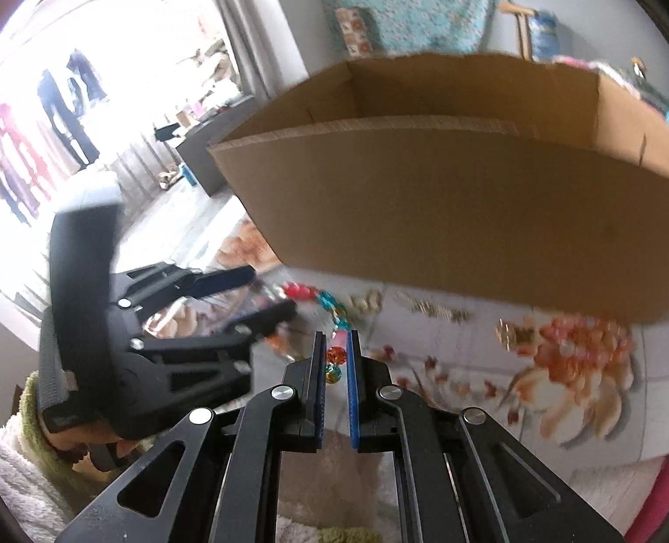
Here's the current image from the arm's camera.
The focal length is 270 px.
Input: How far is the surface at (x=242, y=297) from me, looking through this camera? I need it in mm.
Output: It's 211 millimetres away.
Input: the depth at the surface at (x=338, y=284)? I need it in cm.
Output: Looks like 20.2 centimetres.
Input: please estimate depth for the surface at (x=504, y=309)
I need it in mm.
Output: It's 155 millimetres away.
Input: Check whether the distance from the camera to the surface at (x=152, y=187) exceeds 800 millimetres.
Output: yes
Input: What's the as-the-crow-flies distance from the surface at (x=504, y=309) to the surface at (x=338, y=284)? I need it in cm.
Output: ~12.1 centimetres
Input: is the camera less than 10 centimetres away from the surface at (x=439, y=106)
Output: no
